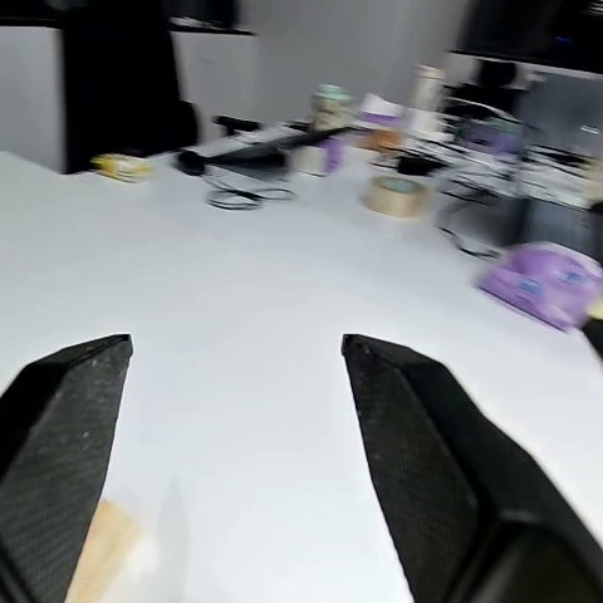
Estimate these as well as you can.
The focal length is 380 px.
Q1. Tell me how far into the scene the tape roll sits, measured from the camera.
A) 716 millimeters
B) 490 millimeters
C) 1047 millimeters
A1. A

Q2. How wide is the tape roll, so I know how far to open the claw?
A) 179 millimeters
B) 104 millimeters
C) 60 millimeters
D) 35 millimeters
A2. B

